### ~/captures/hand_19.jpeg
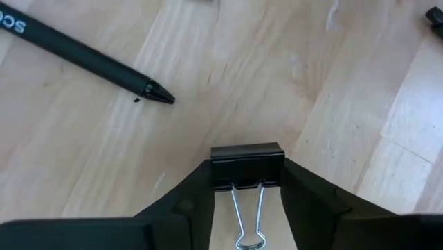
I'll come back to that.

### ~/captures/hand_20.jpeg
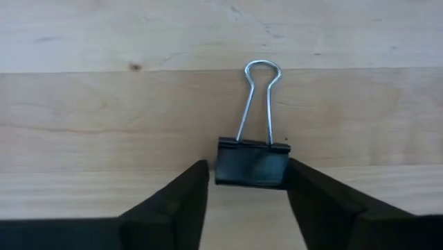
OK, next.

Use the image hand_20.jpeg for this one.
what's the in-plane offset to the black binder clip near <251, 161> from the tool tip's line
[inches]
right 0.1 in, up 0.3 in
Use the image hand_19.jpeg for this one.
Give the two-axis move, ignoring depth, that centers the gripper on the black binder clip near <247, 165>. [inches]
right 0.0 in, up 0.2 in
